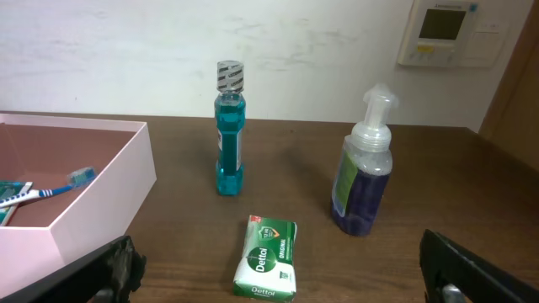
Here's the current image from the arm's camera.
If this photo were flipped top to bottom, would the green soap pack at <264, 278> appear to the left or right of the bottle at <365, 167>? left
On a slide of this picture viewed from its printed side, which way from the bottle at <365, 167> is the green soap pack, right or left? left
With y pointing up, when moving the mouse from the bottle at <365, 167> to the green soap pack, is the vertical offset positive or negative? negative
